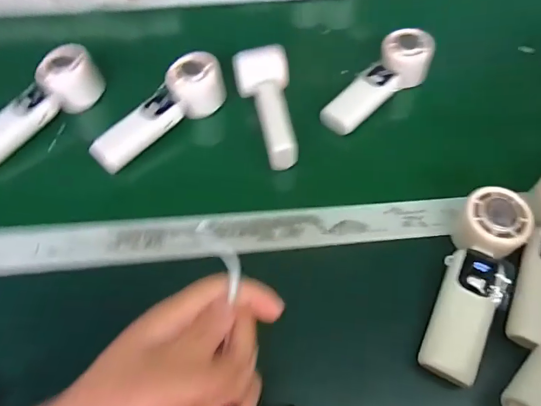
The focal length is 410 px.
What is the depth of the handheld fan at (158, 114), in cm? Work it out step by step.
Endpoints: (106, 172), (218, 62)
Actual size ~ 18.2 cm
Apparent size = sqrt((218 - 106)**2 + (172 - 62)**2) = 157 px
Depth = focal length * actual size / apparent size = 410 * 18.2 / 157 = 47.5 cm
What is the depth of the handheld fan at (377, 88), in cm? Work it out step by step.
Endpoints: (428, 32), (337, 135)
Actual size ~ 16.6 cm
Apparent size = sqrt((428 - 337)**2 + (135 - 32)**2) = 137 px
Depth = focal length * actual size / apparent size = 410 * 16.6 / 137 = 49.7 cm
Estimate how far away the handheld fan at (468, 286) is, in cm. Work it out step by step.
Endpoints: (510, 189), (438, 376)
Actual size ~ 17.5 cm
Apparent size = sqrt((510 - 438)**2 + (376 - 189)**2) = 200 px
Depth = focal length * actual size / apparent size = 410 * 17.5 / 200 = 35.9 cm
